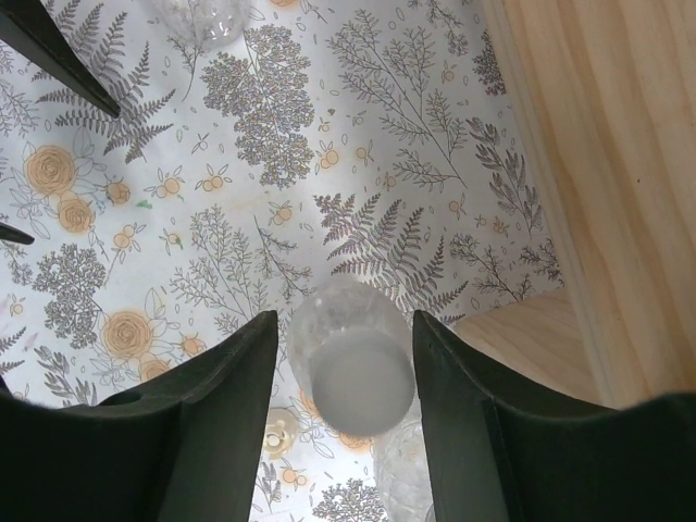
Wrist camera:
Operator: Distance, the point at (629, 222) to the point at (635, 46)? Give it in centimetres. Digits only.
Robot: 5.8
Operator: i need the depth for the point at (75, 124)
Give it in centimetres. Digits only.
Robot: 34.2
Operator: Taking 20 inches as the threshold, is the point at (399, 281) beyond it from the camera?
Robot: No.
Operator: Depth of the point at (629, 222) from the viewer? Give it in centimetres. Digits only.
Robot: 14.3
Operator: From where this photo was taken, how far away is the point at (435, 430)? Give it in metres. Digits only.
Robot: 0.109
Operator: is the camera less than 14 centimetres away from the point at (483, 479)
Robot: Yes.
